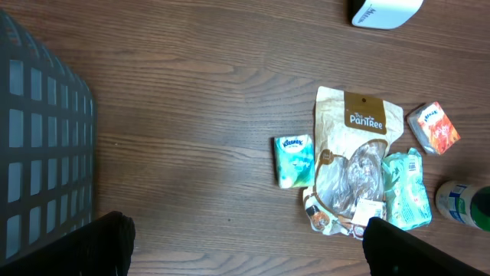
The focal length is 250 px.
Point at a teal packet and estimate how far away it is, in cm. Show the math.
Position in the image: (409, 215)
Edges: (398, 153), (411, 228)
Size in pixels = sqrt((411 - 398)**2 + (228 - 153)**2) = 76 px
Actual size ~ 11.8 cm
Depth = focal length * actual size / size in pixels = 250 * 11.8 / 76 = 38.8 cm
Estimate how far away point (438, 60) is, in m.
0.435
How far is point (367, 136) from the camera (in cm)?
37.6
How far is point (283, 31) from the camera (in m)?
0.395
